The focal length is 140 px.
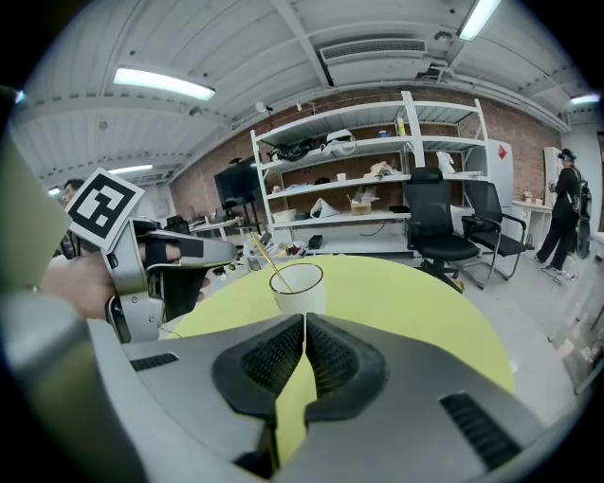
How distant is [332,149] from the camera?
157.0cm

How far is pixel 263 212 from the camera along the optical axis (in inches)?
124.88

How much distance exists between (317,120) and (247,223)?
2.463 metres

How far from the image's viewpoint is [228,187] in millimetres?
2735

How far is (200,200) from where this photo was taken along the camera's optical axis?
386.2 cm

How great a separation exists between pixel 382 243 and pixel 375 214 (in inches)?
23.04

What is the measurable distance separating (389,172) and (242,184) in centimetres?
252.6

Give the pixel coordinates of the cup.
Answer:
(300,289)

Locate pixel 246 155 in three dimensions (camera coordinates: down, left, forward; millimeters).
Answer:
(-1961, 1276, 2880)

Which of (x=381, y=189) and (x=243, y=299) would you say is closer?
(x=243, y=299)

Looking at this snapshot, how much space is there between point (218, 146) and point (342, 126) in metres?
3.105

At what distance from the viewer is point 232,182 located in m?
2.655

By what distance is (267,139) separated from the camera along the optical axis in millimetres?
1988

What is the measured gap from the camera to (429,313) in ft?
0.686

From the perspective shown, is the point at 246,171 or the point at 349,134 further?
the point at 246,171

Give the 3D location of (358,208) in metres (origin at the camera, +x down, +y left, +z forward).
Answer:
(-0.427, -0.739, 1.769)

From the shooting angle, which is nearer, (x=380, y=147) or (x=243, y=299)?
(x=243, y=299)

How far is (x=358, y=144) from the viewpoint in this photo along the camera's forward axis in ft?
4.842
